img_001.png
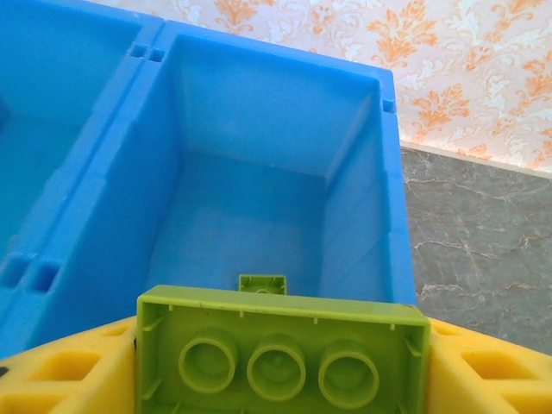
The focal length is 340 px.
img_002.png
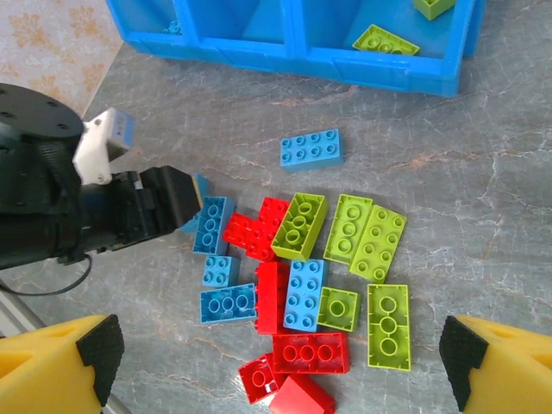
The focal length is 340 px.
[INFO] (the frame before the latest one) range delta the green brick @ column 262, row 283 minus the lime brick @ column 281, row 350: 155mm
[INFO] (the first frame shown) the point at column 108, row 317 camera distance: 178mm
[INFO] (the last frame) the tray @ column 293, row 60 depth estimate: 350mm
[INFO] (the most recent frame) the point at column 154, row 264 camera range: 413mm
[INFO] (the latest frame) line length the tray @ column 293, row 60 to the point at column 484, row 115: 190mm
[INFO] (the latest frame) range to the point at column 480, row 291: 266mm
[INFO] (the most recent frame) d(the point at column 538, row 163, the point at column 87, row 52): 717mm
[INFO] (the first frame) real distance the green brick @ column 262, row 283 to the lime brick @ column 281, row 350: 157mm
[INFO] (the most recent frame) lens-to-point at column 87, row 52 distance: 625mm
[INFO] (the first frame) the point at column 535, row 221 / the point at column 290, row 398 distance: 362mm
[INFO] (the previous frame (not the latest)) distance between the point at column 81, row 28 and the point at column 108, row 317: 179mm
